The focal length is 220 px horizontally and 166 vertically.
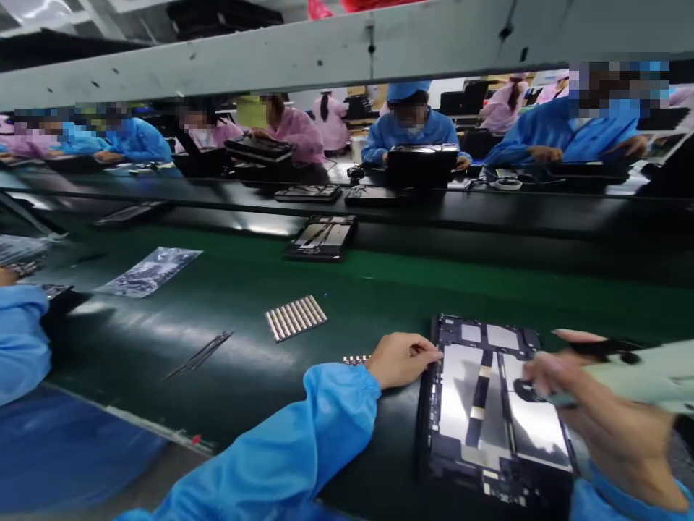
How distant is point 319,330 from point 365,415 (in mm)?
195

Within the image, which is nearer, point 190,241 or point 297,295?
point 297,295

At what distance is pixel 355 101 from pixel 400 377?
419.1 centimetres

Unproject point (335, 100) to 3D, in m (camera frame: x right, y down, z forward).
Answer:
(-0.134, -2.821, 2.963)

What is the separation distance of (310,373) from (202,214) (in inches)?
35.30

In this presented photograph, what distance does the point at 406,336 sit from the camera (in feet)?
1.020

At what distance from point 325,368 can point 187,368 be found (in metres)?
0.267

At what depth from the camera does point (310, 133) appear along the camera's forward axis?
1.107m

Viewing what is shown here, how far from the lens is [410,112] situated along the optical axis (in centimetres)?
86.0

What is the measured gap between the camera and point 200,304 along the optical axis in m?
0.495

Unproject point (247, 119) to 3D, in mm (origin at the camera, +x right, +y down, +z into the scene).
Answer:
(-348, -669, 819)

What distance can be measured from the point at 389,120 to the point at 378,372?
1.329 meters

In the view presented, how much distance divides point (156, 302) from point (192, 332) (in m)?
0.150

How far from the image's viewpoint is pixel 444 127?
99.5 cm

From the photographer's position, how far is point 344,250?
1.926 ft

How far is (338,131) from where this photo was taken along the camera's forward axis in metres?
3.322

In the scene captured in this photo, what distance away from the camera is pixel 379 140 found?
3.641ft

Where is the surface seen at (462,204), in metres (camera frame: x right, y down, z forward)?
(0.460, -0.295, 0.854)

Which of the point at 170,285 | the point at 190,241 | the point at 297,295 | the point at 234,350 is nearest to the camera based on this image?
the point at 234,350

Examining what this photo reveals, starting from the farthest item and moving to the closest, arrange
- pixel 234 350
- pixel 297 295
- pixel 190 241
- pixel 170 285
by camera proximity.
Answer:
pixel 190 241 > pixel 170 285 > pixel 297 295 > pixel 234 350

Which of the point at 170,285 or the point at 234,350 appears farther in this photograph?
the point at 170,285

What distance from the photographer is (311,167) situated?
1.211 metres
